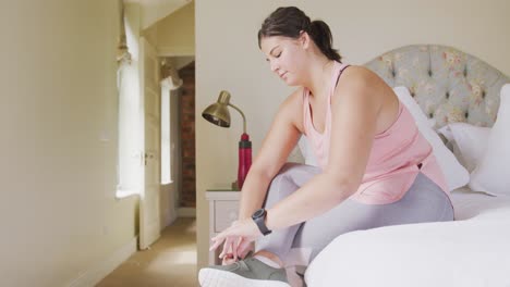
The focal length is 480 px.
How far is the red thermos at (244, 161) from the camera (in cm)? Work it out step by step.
Edges: (243, 133), (241, 188)
Actual size parallel to the image plane ≈ 29.8 cm
Size in the image = sqrt((243 - 241)^2 + (188 - 133)^2) = 55 px
Depth = focal length * actual size / size in the image = 480 * 29.8 / 55 = 260.1 cm
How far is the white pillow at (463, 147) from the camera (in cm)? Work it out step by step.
Edges: (438, 130), (490, 130)
Actual size parallel to the image plane ≈ 27.4 cm
Size in the image = 490 - 438 = 52 px
Depth = focal length * actual size / size in the image = 480 * 27.4 / 52 = 252.9 cm
